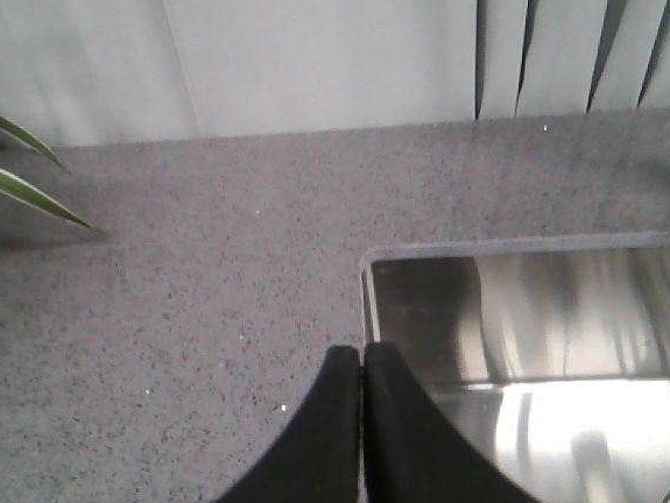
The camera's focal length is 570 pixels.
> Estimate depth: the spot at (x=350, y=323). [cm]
39.9
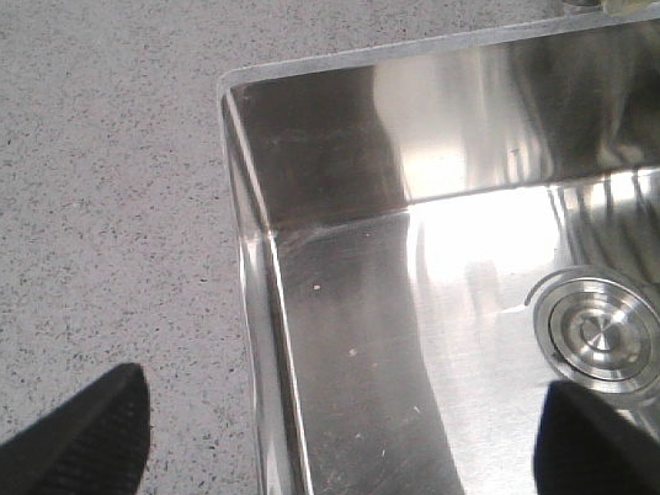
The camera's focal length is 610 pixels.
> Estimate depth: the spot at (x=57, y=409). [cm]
9.3
